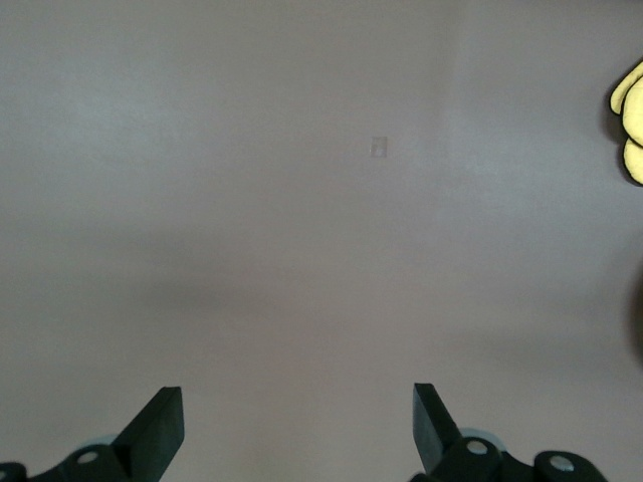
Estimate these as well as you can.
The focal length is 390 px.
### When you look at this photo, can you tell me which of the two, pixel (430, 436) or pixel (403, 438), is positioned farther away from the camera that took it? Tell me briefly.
Pixel (403, 438), I'd say.

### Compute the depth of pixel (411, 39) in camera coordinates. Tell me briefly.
The depth is 536 mm.

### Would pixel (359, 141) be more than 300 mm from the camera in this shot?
yes

